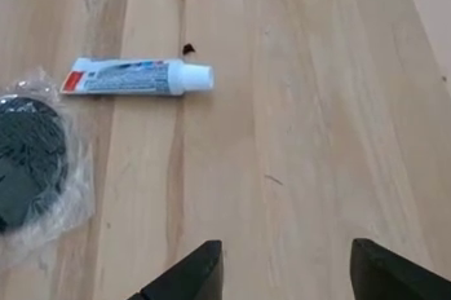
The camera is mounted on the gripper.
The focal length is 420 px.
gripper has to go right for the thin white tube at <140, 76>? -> no
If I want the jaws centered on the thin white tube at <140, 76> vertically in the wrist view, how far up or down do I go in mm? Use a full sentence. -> In the tool frame, the up-or-down offset from the tool line to the thin white tube at <140, 76> is 26 mm up.
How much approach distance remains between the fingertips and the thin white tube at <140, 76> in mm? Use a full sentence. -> The approach-axis offset between the TCP and the thin white tube at <140, 76> is 187 mm.
